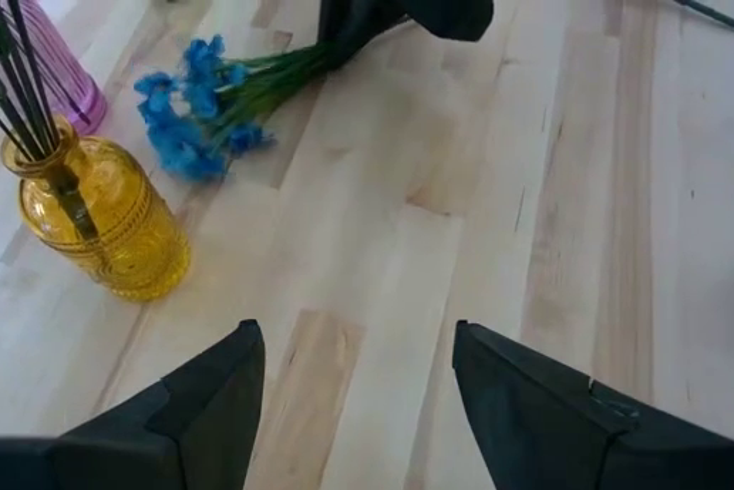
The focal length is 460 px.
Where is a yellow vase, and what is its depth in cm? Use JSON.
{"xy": [96, 212], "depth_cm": 23.2}
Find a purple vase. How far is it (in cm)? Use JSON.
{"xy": [77, 100], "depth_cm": 35.3}
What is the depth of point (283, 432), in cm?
26.6
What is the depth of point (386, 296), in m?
0.296
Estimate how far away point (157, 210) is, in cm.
26.2
